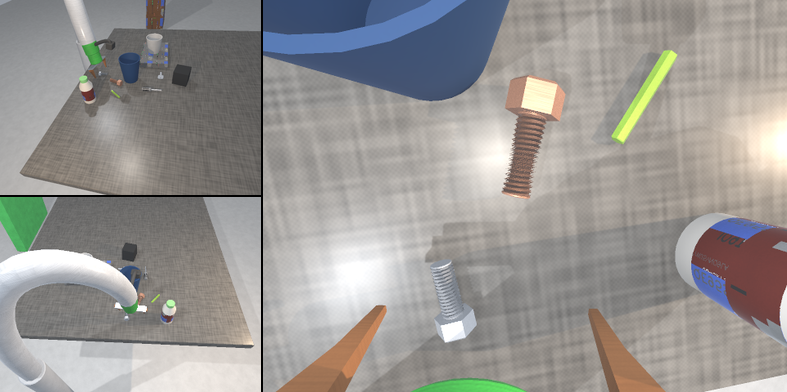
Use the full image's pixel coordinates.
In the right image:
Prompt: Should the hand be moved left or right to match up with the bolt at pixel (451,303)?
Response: left

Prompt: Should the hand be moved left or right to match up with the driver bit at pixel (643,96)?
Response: right

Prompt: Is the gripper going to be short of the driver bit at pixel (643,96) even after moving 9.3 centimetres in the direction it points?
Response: no

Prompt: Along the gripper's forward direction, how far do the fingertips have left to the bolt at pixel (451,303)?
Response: 0.016 metres

